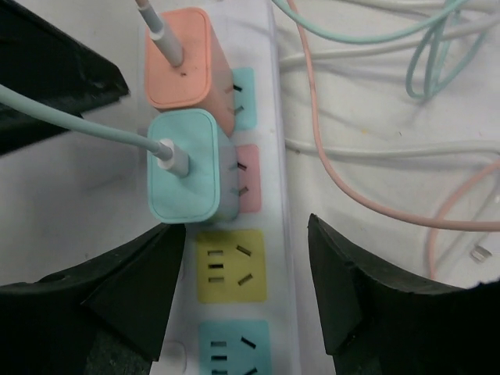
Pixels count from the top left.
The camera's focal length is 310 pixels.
Would the yellow-labelled three-hole socket go between two walls 20mm apart? Reply YES or NO. NO
Please report the distance between the lens and the yellow-labelled three-hole socket. about 146mm
Can you tell how far the power strip is from the camera? about 142mm
